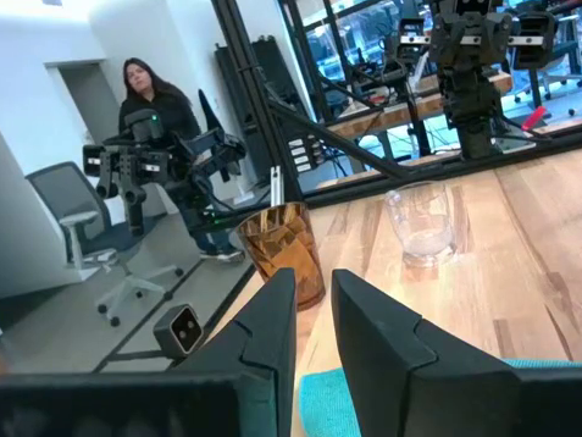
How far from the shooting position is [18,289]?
3.997 m

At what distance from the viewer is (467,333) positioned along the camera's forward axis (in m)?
0.347

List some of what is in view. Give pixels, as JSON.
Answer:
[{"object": "glass", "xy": [422, 225]}]

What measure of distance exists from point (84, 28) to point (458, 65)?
5.082 m

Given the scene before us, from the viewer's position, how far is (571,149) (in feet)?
2.103

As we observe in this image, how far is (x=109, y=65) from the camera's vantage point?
4.508 meters

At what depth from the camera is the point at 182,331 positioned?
17.67 inches

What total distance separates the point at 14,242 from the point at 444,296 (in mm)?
4409

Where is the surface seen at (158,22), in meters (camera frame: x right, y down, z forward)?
(-1.435, -2.111, 4.246)

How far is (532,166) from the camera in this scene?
2.066 feet

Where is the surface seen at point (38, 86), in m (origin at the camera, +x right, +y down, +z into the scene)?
(-2.464, -1.291, 3.808)

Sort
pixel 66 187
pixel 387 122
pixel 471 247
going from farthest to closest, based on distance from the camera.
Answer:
pixel 66 187, pixel 387 122, pixel 471 247

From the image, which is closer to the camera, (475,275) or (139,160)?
(475,275)

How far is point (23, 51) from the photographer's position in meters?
3.743

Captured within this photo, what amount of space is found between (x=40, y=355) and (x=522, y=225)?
10.463ft

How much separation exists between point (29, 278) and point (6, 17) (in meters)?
2.514

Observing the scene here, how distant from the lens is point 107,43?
4.420 m

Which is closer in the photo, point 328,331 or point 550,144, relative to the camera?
point 328,331
